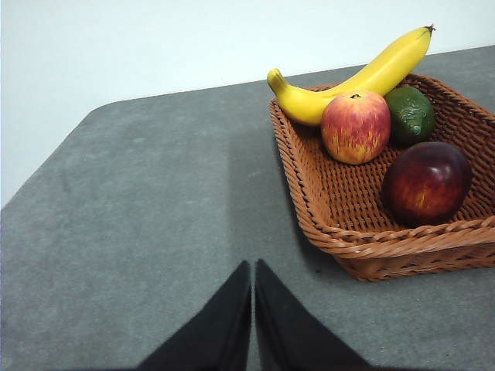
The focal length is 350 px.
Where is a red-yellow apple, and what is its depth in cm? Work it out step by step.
Location: (355, 127)
Edges: (356, 93), (356, 164)
Size in pixels = 164 − 93 = 71 px
Physical size ≈ 7.2 cm
Distance from the camera = focal length × physical size ÷ size in pixels = 350 × 7.2 ÷ 71 = 35.5 cm
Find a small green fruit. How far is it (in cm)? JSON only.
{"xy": [410, 115], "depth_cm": 36.2}
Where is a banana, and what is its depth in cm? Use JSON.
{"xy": [363, 77], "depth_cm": 40.5}
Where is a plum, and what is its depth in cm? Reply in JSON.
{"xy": [427, 183], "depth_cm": 25.6}
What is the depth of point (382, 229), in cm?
29.0
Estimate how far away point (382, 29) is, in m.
0.68
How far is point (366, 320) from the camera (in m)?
0.23
